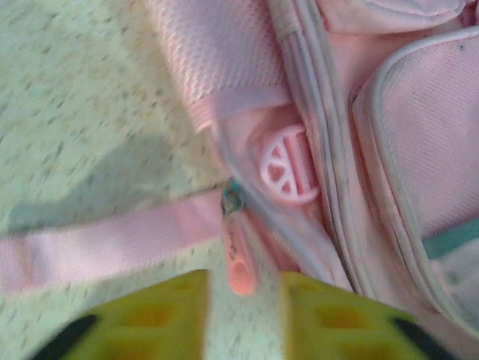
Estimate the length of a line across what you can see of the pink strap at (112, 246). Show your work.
Real span ≈ 2.7 cm
Opposite edges: (106, 218), (119, 273)
Span in pixels = √((119 − 106)² + (273 − 218)²) = 57 px
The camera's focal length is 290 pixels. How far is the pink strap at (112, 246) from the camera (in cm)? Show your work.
Distance = focal length × real span / span in pixels = 290 × 2.7 / 57 = 13.7 cm
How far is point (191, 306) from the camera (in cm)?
6.8
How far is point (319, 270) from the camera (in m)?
0.12
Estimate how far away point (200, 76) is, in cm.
10.7
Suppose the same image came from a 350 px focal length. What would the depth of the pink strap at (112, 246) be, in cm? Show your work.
Distance = focal length × real span / span in pixels = 350 × 2.7 / 57 = 16.6 cm
